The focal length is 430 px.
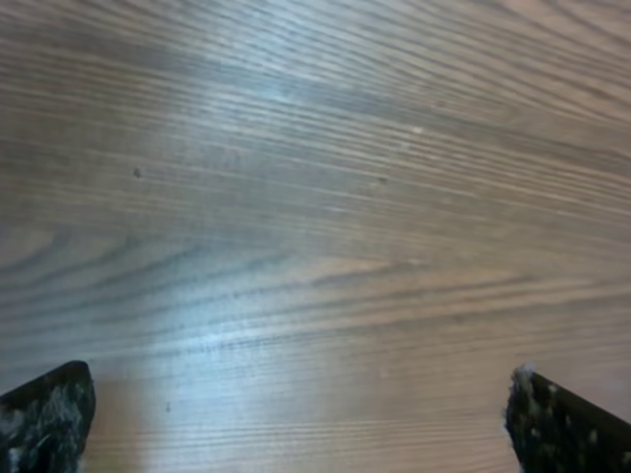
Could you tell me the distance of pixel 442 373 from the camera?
30.7 cm

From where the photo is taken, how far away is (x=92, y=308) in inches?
8.50

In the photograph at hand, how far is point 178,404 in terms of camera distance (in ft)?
0.823

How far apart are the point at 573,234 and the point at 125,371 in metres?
0.301

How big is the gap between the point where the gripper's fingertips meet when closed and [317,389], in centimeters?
19.5

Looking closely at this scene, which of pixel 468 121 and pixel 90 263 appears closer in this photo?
pixel 90 263

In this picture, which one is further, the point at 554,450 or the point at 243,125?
the point at 243,125

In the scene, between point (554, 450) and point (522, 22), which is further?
point (522, 22)

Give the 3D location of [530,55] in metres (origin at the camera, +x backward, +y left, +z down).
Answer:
(-0.240, -0.120, -0.101)

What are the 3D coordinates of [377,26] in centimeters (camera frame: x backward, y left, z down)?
(-21.0, -3.1, -10.3)

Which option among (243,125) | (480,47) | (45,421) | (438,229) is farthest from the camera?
(438,229)

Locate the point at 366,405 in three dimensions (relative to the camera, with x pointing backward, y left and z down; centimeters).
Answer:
(-29.6, -3.5, 11.7)

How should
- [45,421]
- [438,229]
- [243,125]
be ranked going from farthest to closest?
[438,229] > [243,125] > [45,421]

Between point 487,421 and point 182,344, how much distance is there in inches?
9.90

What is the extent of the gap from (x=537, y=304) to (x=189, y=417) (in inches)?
9.87

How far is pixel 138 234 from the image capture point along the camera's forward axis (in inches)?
8.27

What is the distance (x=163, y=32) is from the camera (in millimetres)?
183

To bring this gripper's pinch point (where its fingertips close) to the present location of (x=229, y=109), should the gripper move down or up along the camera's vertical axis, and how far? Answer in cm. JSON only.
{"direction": "up", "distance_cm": 9.4}

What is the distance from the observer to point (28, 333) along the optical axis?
21.0 cm

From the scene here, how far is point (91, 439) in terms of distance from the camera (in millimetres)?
242

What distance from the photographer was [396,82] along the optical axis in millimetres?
222

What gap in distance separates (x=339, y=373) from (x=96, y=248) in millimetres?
166

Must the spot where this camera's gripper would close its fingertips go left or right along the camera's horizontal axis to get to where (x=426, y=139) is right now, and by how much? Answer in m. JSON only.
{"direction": "right", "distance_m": 0.065}

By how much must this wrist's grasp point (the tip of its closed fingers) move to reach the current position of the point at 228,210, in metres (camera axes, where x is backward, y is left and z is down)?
(-0.124, 0.042, -0.047)

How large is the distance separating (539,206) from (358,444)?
20.7 centimetres

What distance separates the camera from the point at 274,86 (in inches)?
8.05

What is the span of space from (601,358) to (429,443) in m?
0.163
